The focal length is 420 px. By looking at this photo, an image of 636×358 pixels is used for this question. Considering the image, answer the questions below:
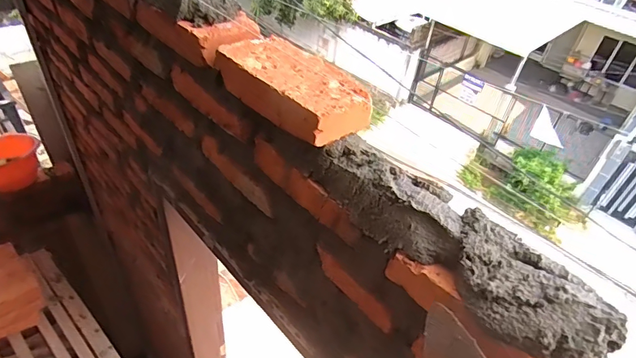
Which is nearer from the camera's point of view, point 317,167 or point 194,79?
point 317,167

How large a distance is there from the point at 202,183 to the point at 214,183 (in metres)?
0.053

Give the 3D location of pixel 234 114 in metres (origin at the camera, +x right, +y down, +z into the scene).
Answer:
(-0.115, -0.089, 0.574)

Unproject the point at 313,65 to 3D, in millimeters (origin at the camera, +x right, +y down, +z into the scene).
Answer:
(-5, -144, 530)

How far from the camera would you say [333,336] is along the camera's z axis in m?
0.638

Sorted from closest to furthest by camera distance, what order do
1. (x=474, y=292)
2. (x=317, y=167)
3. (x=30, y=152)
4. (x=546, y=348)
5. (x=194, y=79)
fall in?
(x=546, y=348) → (x=474, y=292) → (x=317, y=167) → (x=194, y=79) → (x=30, y=152)

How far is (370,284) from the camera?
1.594 feet

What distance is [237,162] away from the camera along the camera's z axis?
619 millimetres

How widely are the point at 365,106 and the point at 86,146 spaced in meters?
1.469

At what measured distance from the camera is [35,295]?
1540mm

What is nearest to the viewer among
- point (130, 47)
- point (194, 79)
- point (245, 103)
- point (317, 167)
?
point (317, 167)

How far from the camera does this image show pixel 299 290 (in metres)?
0.664

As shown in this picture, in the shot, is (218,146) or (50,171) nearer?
(218,146)

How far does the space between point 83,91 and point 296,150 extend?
3.253 ft

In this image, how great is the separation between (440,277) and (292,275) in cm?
31.0

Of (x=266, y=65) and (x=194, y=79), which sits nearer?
(x=266, y=65)

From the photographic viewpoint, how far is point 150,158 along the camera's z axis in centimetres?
97.6

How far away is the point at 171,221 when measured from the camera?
110.6 centimetres

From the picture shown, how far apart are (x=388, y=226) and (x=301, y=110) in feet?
0.508

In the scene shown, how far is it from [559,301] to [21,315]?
1.809 m

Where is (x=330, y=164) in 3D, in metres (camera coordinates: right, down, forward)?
(0.014, -0.016, 0.471)

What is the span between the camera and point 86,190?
2.034 metres

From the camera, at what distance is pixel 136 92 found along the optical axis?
0.863 meters
